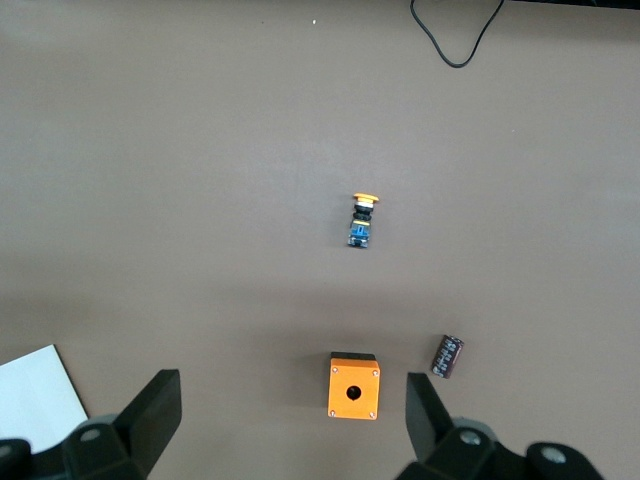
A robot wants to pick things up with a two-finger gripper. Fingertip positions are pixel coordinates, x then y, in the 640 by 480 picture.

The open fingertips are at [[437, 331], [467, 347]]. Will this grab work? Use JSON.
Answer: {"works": true}

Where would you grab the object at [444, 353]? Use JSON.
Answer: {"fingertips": [[434, 377], [457, 332]]}

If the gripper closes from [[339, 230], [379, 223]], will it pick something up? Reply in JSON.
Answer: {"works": true}

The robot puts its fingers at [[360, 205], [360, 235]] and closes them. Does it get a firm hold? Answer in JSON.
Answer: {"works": false, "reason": "too_narrow"}

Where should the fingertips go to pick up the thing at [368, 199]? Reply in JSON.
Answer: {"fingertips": [[346, 217], [375, 224]]}

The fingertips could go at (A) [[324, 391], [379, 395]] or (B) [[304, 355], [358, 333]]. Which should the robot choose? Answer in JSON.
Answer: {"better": "A", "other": "misses"}

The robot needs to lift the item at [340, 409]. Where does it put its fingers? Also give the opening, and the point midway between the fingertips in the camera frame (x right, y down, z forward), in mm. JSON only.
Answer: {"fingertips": [[323, 382], [381, 385]], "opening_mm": 90, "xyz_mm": [46, 219, 594]}

